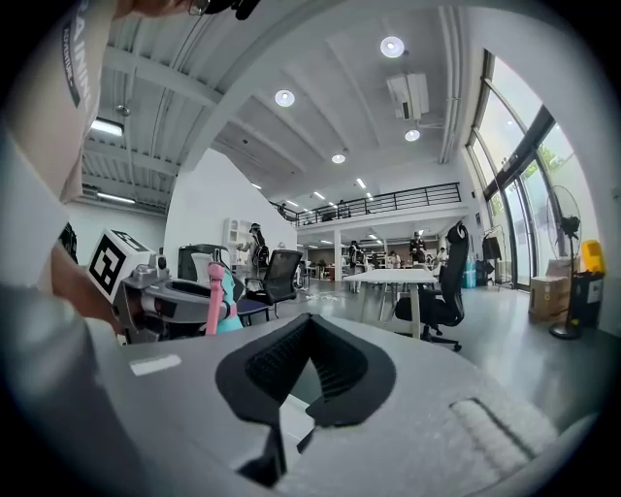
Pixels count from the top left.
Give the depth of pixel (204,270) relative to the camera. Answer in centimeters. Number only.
141
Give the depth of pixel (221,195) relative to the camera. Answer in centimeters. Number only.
313
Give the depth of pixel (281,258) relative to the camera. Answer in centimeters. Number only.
153
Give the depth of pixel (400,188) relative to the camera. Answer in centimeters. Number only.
501
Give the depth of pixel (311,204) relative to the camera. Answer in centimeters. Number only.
819
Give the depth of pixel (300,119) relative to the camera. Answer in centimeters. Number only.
438
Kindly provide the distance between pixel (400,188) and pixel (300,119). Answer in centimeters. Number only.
456
